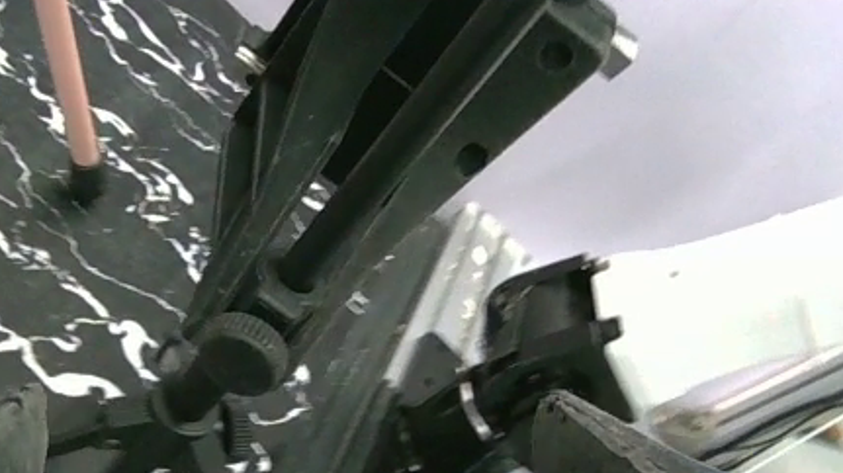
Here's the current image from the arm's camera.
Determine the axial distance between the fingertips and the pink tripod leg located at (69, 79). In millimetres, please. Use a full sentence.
Depth-wise, along the approach, the pink tripod leg located at (69, 79) lies in front of the fingers by 241 mm.
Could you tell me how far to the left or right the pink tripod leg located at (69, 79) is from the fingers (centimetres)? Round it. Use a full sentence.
To line the gripper up with the pink tripod leg located at (69, 79), it needs to move 10 cm left.
